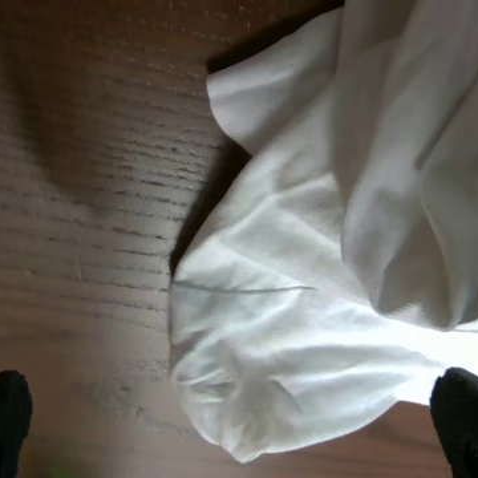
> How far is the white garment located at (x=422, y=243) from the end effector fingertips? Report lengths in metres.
About 0.053 m
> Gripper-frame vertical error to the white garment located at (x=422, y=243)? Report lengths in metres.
Up: 0.032 m
